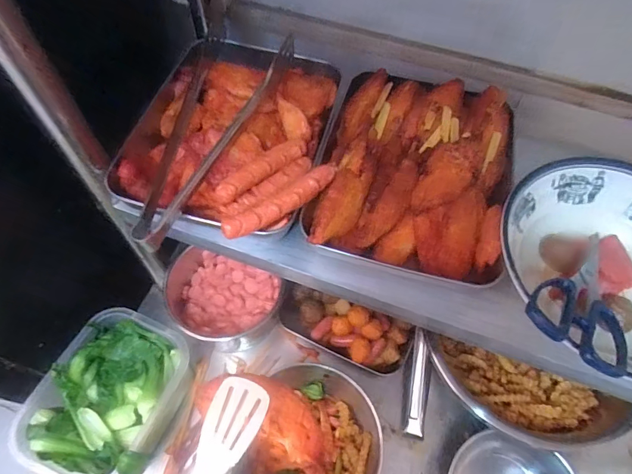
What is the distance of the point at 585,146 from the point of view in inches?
21.28

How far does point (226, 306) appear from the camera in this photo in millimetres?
600

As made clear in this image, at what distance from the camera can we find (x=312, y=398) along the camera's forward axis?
1.841ft

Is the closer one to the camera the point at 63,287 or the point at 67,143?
the point at 67,143

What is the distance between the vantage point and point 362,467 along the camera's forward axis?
0.515 m

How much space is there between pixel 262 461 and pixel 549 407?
1.229 ft

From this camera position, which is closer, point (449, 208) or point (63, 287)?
point (449, 208)

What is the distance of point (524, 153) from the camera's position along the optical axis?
0.574 metres

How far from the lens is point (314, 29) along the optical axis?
1.911 feet

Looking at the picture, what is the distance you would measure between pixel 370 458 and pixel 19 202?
529mm

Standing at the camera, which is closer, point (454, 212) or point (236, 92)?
point (454, 212)

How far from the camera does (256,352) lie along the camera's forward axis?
2.043ft

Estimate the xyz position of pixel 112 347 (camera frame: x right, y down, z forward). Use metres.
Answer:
(-0.266, 0.144, 0.544)

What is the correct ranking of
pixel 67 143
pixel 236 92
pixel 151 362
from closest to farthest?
pixel 67 143 < pixel 236 92 < pixel 151 362

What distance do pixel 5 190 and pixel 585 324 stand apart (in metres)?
0.602

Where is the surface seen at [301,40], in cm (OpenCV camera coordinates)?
(-2.0, -27.7, 58.8)

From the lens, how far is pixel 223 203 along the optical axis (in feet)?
1.283

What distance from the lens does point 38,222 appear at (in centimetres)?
52.4

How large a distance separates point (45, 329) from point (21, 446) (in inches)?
5.51

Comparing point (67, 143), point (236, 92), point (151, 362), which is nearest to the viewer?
point (67, 143)

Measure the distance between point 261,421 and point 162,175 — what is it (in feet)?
0.796

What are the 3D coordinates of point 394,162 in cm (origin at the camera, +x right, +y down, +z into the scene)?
(7.9, -7.5, 41.8)

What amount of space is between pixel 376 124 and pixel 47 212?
1.398 feet
